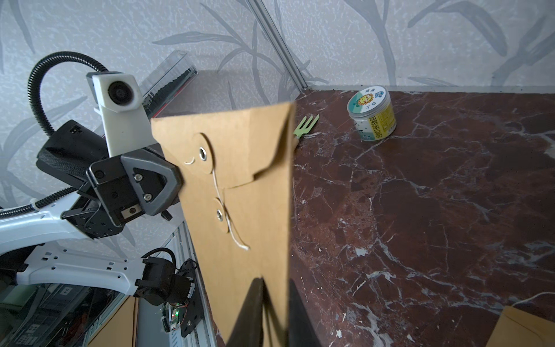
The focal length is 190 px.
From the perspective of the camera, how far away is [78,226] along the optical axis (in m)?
0.288

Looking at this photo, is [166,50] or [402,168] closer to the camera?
[402,168]

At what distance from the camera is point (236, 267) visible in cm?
12.4

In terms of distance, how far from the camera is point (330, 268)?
14.35 inches

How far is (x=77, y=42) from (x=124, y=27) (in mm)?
120

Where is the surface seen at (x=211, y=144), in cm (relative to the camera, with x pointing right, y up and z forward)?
(-3.2, 1.5, 10.3)

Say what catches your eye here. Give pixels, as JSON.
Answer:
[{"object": "white string", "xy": [229, 225]}]

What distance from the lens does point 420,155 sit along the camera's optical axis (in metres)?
0.379

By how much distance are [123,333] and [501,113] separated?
1.066 m

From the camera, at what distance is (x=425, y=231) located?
309 mm

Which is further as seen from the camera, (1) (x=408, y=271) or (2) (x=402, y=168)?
(2) (x=402, y=168)

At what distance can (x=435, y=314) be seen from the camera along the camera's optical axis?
0.840 feet

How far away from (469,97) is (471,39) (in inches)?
3.82

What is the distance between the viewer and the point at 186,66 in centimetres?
57.3

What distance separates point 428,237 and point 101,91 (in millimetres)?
451

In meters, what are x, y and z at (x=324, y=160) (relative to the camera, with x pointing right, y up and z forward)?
(0.143, 0.034, 0.524)

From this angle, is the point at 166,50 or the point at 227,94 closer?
the point at 166,50

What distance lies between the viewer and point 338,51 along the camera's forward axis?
1.955ft
